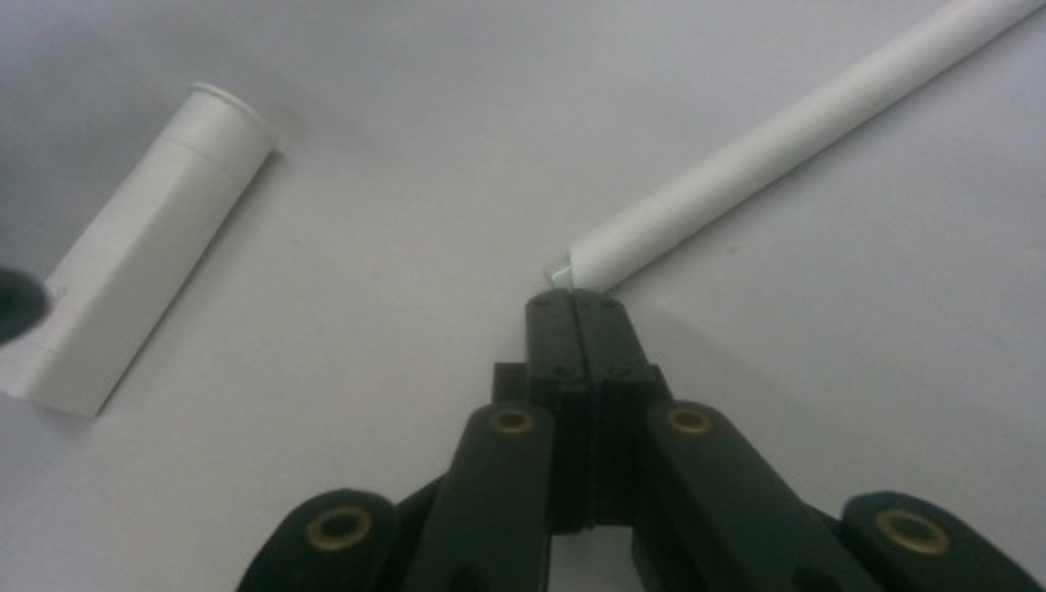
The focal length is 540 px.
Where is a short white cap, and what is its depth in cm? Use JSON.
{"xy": [136, 247], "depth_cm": 13.2}
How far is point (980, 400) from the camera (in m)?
0.10
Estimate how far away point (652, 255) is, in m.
0.12
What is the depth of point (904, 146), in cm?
12.2
